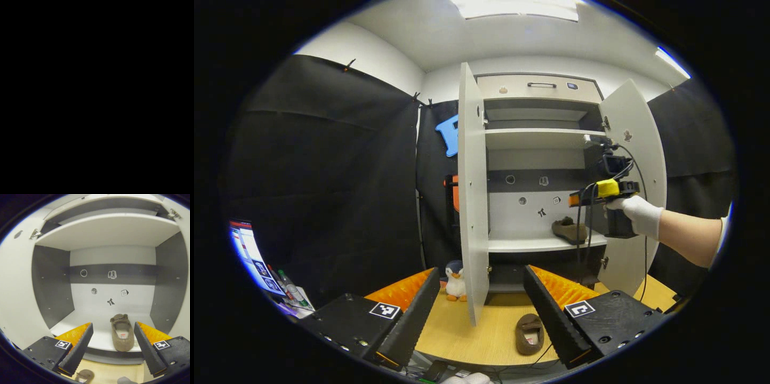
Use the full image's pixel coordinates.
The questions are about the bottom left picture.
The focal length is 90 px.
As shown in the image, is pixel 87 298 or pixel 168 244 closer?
pixel 168 244

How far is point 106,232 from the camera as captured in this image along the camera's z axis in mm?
222

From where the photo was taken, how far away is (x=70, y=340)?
8.6cm

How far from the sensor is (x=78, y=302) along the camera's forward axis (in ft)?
1.787

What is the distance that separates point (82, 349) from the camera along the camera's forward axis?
0.080 m

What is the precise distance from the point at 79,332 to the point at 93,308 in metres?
0.412

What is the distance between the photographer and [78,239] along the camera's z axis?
0.929 ft

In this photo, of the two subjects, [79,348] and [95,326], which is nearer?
[79,348]

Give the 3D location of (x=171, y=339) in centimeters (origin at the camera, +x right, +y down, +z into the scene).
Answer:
(8.1, 6.6, 4.6)

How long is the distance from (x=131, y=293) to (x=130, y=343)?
11.76 inches

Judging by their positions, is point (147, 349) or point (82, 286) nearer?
point (147, 349)

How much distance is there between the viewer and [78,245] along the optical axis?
0.376m

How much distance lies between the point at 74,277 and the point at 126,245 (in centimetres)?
37.0

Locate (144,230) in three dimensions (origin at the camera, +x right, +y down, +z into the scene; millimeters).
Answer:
(138, -211, 165)

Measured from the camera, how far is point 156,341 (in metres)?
0.060

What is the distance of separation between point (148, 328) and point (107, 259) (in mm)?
417

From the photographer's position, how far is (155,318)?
303mm

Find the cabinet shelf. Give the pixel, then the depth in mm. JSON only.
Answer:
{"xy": [102, 340], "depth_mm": 278}
